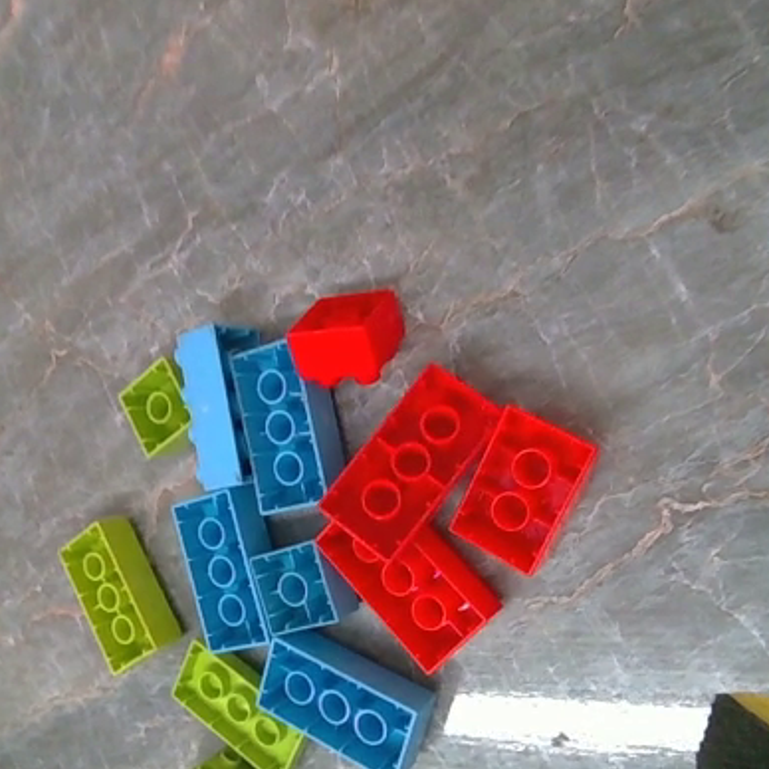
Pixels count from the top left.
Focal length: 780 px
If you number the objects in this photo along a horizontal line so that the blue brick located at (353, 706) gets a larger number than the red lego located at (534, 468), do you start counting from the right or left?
Right.
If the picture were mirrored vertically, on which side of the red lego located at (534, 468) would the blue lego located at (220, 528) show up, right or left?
Left.
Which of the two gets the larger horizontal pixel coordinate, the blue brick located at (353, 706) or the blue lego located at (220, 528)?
The blue brick.
